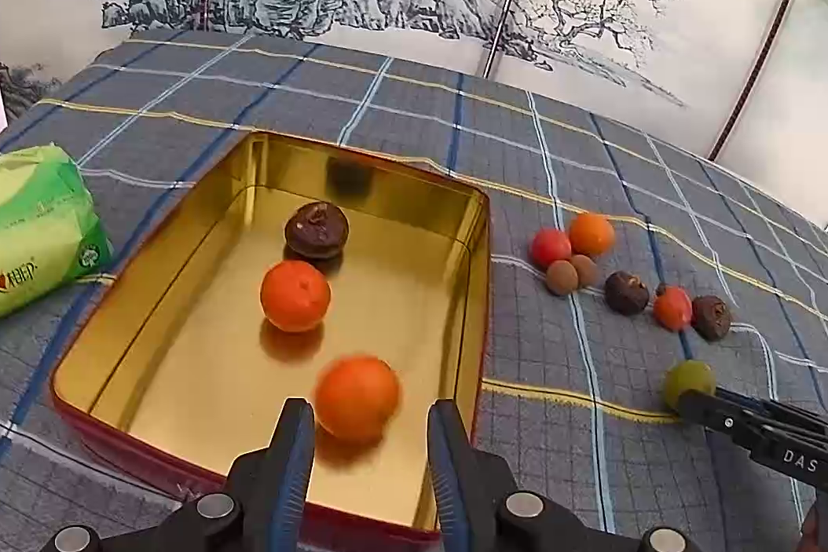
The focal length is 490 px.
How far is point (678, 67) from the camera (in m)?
0.68
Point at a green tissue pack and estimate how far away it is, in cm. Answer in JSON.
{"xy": [1, 243], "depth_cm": 21.1}
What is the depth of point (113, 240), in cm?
29.3
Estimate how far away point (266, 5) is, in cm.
68.3
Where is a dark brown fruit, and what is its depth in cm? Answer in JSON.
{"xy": [316, 231], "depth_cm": 30.3}
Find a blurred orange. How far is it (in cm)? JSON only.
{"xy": [358, 396], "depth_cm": 21.2}
